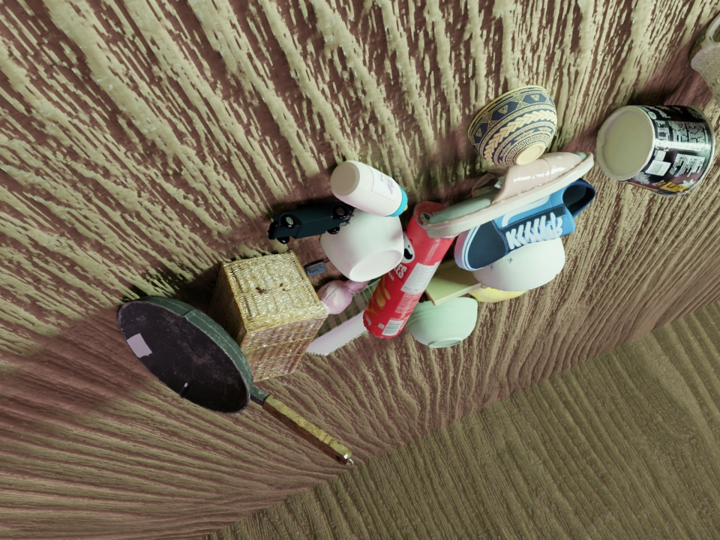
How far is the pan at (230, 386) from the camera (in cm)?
88.8
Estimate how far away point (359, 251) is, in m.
1.010
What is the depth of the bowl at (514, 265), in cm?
109.4
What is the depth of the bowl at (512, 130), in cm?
85.4
